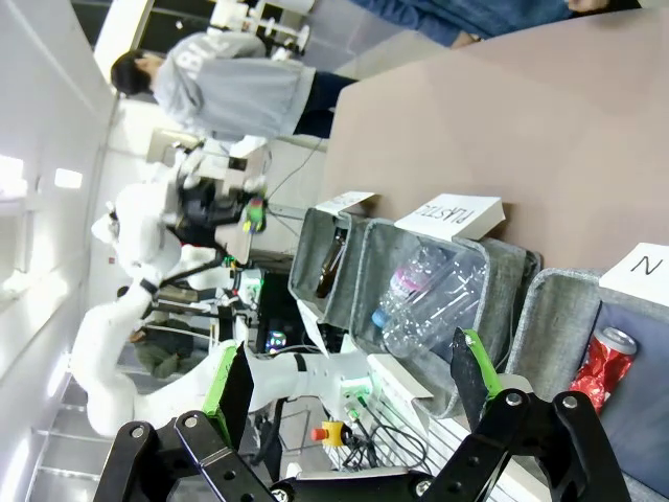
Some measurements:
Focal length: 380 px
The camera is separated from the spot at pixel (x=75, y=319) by 4.15 m.
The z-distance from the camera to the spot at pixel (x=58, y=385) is 3.33 m.
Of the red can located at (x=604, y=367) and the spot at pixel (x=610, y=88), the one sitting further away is the spot at pixel (x=610, y=88).
